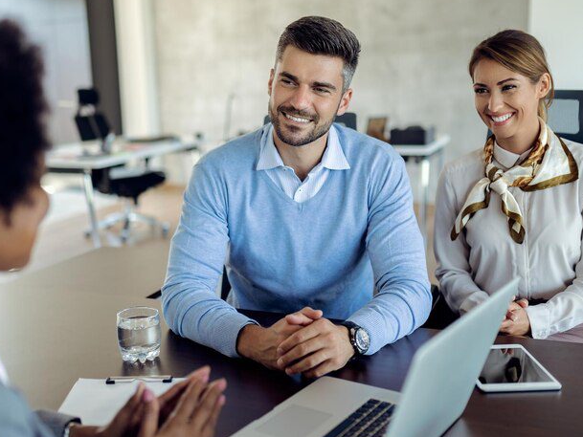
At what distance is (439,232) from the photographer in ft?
6.45

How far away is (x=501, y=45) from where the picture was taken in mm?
1864

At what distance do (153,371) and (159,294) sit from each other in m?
0.62

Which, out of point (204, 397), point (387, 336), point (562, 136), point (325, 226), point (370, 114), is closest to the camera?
point (204, 397)

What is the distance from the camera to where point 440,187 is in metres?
1.97

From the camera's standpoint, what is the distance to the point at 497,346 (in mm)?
1283

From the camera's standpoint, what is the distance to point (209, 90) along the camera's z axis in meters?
7.50

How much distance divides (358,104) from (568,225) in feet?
16.8

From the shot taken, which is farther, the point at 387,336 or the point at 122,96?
the point at 122,96

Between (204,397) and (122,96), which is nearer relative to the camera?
(204,397)

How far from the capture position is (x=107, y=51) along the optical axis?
752cm

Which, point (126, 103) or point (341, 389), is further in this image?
point (126, 103)

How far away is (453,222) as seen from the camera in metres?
1.96

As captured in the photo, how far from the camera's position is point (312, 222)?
65.2 inches

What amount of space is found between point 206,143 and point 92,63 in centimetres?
156

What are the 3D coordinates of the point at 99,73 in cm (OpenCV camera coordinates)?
(-220, -167, 743)

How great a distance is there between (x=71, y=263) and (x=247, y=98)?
5.46 metres

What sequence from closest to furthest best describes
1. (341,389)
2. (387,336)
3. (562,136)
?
(341,389) < (387,336) < (562,136)

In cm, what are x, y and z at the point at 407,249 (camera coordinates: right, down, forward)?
(28, 7, 157)

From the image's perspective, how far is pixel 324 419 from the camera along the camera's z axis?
1.00 metres

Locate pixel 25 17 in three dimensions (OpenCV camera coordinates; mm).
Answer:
(-285, -216, 692)

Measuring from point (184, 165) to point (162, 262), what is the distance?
5824 millimetres

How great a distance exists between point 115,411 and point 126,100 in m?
7.10
